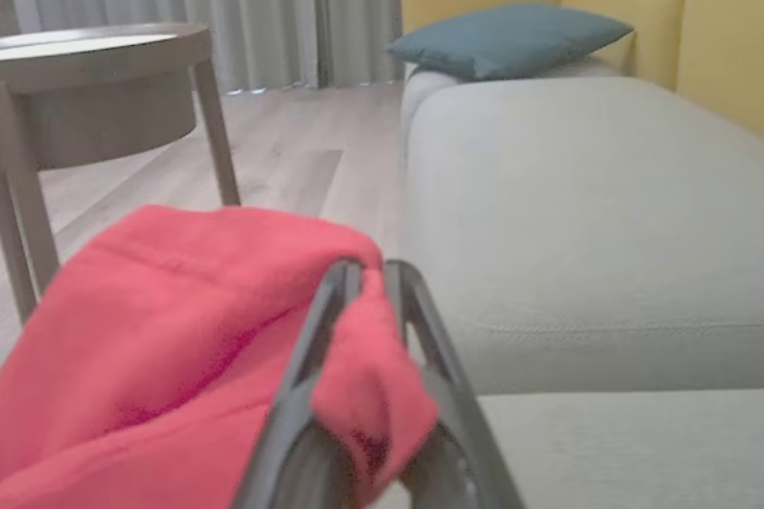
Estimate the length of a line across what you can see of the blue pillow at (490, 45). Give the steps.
True size ≈ 54.8 cm
Endpoints: (410, 62), (617, 20)
Size in the image = √((617 − 410)² + (62 − 20)²) = 211 px
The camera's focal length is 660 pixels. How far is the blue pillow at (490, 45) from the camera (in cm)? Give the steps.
Depth = focal length × true size / size in the image = 660 × 54.8 / 211 = 171.4 cm
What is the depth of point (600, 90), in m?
1.378
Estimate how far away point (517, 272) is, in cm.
64.9
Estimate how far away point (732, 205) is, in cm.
72.1
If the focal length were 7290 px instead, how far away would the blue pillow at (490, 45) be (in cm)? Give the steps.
Depth = focal length × true size / size in the image = 7290 × 54.8 / 211 = 1893.3 cm
